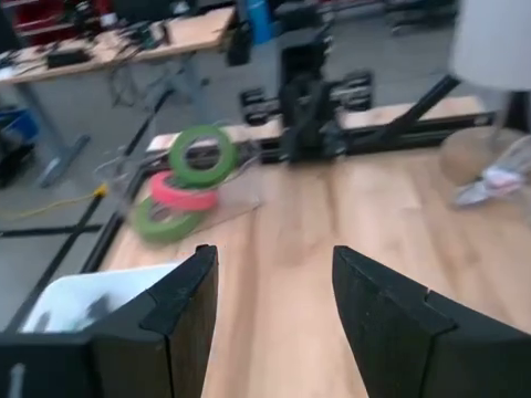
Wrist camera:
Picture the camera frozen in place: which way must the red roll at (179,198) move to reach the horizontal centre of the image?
Right.
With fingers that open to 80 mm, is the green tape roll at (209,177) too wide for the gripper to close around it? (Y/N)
Y.
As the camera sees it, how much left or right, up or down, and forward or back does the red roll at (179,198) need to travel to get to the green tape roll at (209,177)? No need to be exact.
Right 48 mm, up 37 mm, forward 28 mm.
